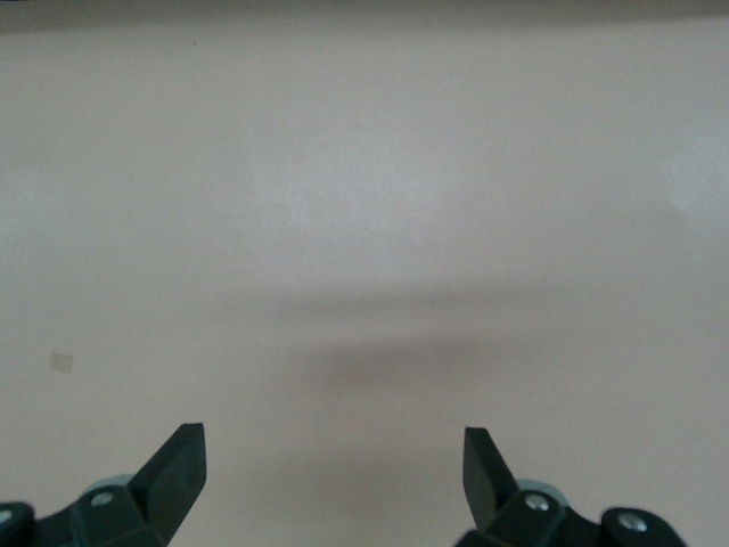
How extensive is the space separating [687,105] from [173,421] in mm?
786

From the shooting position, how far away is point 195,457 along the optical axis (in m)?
0.143

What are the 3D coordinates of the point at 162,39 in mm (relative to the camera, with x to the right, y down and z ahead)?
(-257, -296, 547)

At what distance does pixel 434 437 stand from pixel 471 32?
0.525m

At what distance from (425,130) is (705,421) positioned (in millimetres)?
543

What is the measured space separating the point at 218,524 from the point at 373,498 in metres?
0.217

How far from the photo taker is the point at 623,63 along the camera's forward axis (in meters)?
0.552

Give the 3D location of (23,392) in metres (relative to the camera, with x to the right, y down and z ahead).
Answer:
(-0.460, 0.157, 0.584)

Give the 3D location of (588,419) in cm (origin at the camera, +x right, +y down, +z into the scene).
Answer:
(29.9, 19.6, 59.1)

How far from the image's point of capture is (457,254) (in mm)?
571

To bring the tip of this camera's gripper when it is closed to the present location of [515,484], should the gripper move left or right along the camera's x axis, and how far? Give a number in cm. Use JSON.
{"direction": "right", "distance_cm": 5.0}

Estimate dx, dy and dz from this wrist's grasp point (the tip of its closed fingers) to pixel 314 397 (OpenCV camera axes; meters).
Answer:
(-0.059, 0.102, 0.422)

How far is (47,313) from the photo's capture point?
575mm

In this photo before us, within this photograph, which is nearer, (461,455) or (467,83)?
(467,83)

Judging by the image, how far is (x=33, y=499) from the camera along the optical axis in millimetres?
597

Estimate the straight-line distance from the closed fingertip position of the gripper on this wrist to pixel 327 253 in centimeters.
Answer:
41.8

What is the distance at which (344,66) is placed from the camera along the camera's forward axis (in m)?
0.551

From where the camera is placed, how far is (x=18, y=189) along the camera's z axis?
0.562 meters

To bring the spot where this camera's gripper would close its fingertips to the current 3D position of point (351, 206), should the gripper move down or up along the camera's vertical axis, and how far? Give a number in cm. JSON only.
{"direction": "up", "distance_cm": 14.7}

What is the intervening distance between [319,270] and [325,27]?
304 mm

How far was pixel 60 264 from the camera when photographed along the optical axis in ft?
1.871

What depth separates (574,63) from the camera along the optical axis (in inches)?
21.73

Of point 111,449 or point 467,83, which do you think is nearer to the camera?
point 467,83

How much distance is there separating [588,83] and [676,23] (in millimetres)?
129
